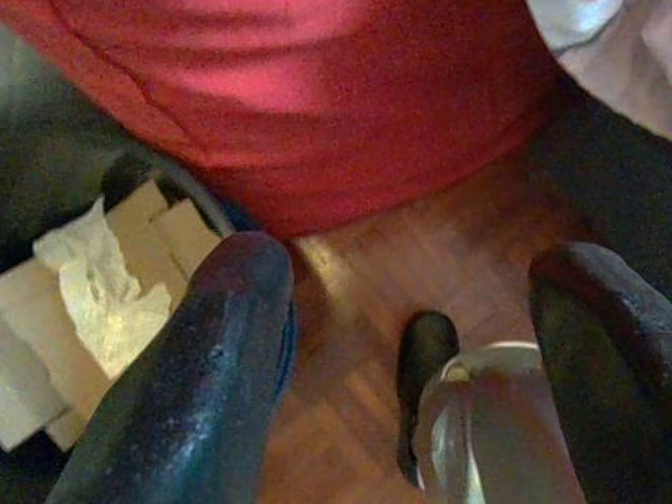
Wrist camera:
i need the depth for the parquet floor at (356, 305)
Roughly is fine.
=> 25 in
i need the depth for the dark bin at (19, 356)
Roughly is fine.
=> 19 in
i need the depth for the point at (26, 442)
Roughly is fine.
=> 19 in
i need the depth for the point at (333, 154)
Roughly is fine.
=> 17 in
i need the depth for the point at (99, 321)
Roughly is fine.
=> 20 in
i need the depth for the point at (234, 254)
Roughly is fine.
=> 3 in
